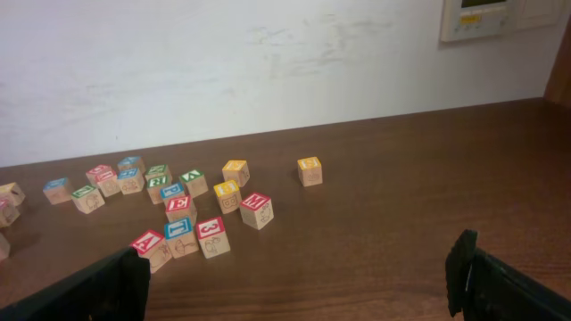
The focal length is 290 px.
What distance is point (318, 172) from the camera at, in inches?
~16.8 inches.
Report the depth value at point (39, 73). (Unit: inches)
~21.7 inches.
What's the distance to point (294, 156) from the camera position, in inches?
~20.6 inches.
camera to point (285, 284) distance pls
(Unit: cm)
~29.0 centimeters.
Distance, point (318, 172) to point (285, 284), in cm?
~18.1 centimeters.
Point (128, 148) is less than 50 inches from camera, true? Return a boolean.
True
